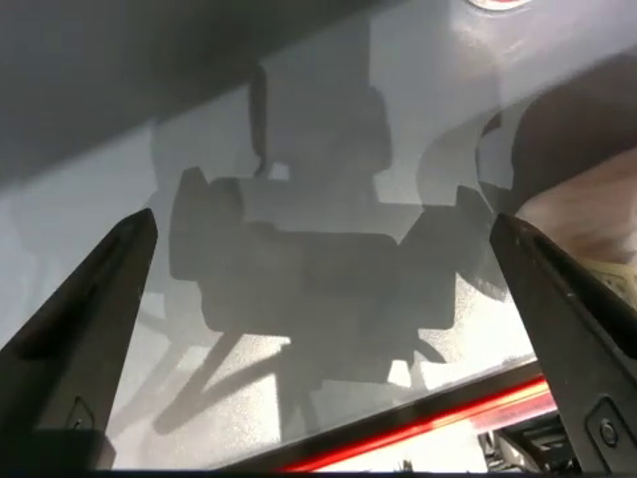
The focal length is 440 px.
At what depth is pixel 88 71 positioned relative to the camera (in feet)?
0.555

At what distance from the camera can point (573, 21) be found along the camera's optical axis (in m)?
0.156

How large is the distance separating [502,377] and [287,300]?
0.275ft

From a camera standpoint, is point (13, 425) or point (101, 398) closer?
point (13, 425)

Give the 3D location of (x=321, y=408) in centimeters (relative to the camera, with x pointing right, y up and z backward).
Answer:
(0.1, -6.5, -16.5)

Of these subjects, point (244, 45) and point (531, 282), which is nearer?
point (531, 282)

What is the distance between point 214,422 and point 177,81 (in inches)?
5.29

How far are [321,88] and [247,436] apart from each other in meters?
0.137

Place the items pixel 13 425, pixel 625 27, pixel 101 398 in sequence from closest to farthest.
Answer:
pixel 13 425, pixel 101 398, pixel 625 27

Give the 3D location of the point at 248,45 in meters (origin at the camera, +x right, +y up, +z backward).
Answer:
(-0.027, 0.073, -0.165)

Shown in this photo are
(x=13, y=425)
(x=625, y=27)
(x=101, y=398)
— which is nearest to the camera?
(x=13, y=425)

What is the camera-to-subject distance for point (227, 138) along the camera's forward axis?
0.166 meters

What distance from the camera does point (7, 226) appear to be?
17.3 centimetres

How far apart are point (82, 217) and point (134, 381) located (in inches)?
2.74

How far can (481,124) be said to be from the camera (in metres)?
0.160

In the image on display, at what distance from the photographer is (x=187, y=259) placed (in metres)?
0.168

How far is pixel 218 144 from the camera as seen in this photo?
167mm

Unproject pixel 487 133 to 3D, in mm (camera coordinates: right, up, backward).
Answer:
(61, 38, -160)

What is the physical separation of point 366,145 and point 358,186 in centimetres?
1.5

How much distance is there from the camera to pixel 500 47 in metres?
0.159

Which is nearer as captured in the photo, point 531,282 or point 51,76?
point 531,282

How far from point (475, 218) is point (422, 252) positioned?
0.023 metres

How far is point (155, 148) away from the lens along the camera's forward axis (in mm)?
168
